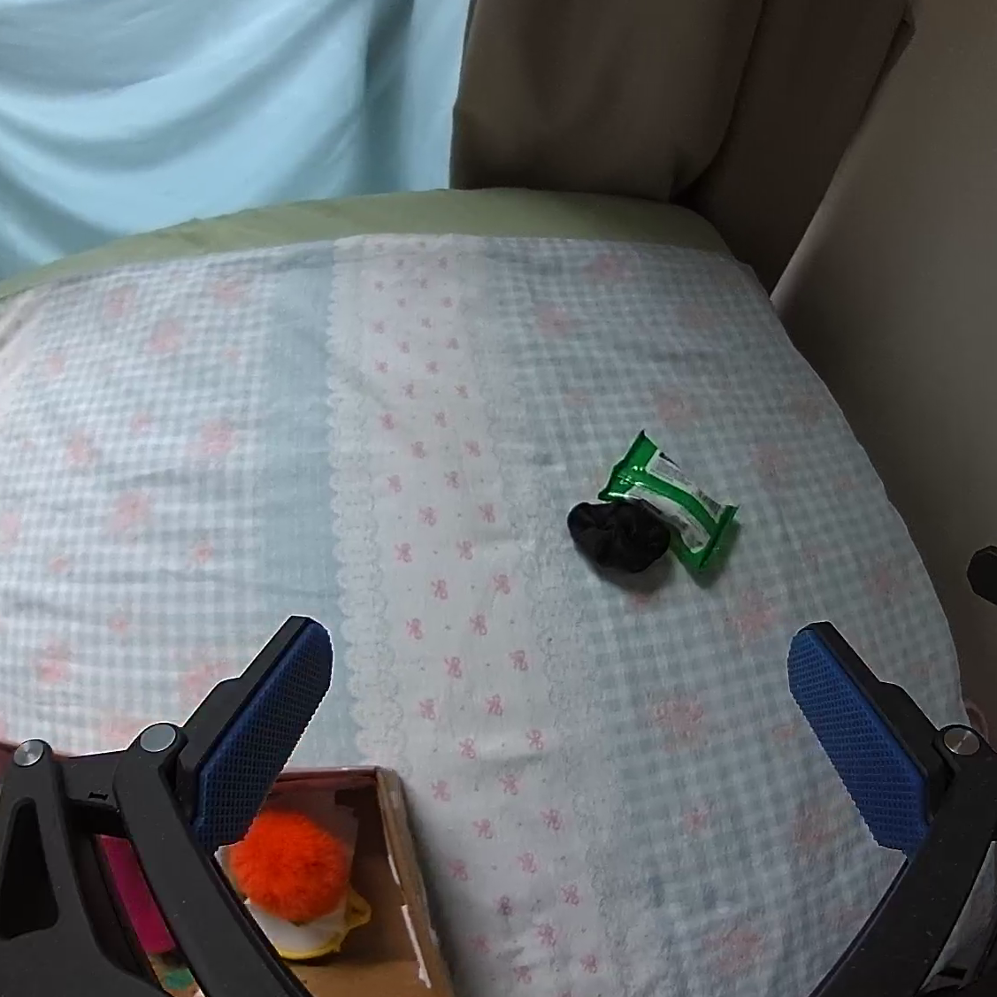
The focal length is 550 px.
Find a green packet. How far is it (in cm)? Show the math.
Location: (642, 476)
Edge pixels: (619, 462), (719, 540)
Apparent size = sqrt((719 - 619)^2 + (540 - 462)^2) = 127 px
Physical size ≈ 10.4 cm
Distance = focal length * physical size / apparent size = 550 * 10.4 / 127 = 45.0 cm
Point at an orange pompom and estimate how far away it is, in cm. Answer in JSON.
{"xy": [288, 863], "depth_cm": 20.8}
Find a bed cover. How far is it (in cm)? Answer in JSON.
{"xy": [141, 452], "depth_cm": 39.5}
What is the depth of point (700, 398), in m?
0.54
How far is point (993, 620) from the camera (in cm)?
51.4
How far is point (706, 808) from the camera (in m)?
0.34
